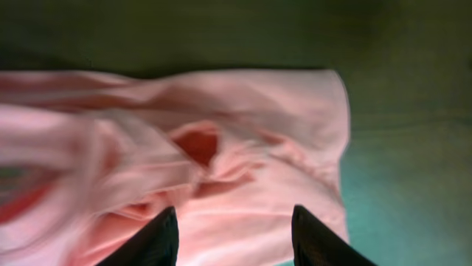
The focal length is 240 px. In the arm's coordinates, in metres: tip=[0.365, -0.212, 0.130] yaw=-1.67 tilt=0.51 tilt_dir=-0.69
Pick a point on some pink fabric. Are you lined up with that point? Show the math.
Pink fabric: at (217, 143)
Where the gripper would land: (200, 174)
Offset right in the image ≈ 0.014 m
Offset up in the image ≈ 0.022 m
Image right, in the arm's axes = (cos(yaw), sin(yaw)) = (cos(-1.67), sin(-1.67)) = (-0.099, -0.995)
Image up, in the arm's axes = (-sin(yaw), cos(yaw)) = (0.995, -0.099)
Move = offset right · image right + offset up · image up = 0.014 · (-0.099, -0.995) + 0.022 · (0.995, -0.099) = (0.021, -0.016) m
Target = tip + move = (0.365, -0.212) + (0.021, -0.016) = (0.386, -0.228) m
Distance to move = √(0.021² + (-0.016)²) = 0.026 m
Lined up (within 0.02 m)? 0.026 ≥ 0.02, so no
